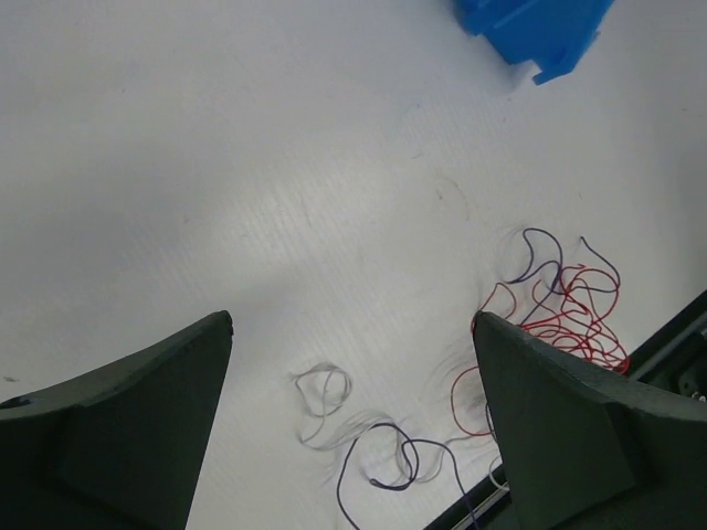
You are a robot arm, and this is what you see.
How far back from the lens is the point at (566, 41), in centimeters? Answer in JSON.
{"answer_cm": 28.5}
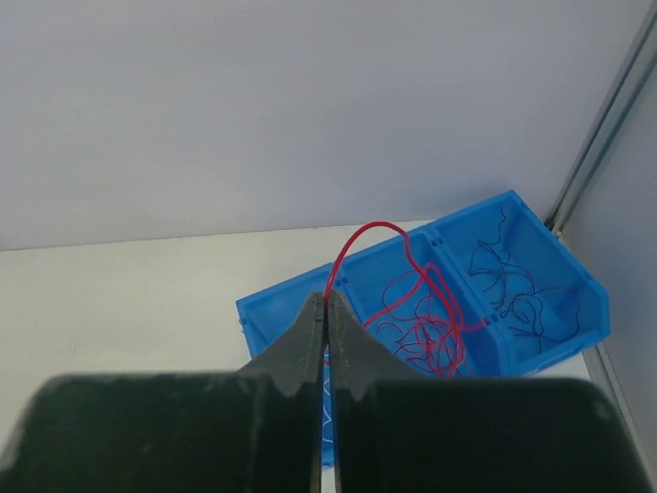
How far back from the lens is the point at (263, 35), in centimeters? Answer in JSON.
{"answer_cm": 46.9}
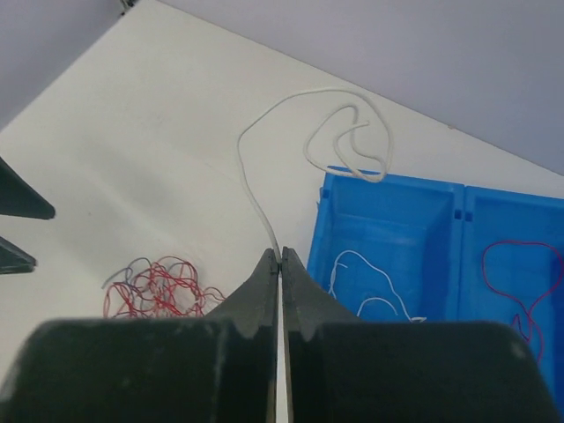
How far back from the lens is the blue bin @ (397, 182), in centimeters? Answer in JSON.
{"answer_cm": 38.2}
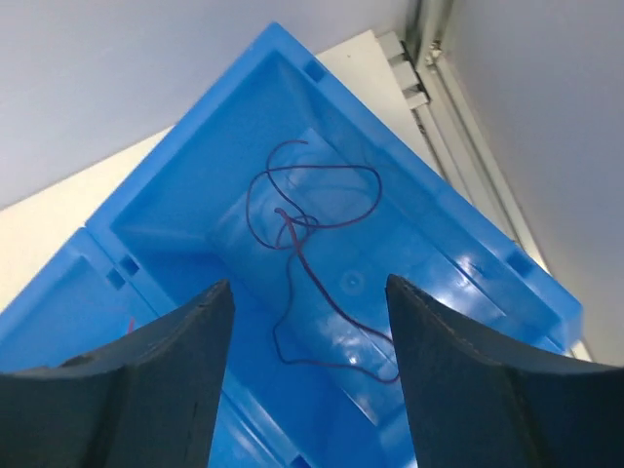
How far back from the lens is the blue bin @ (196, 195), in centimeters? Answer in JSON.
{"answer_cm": 25.1}
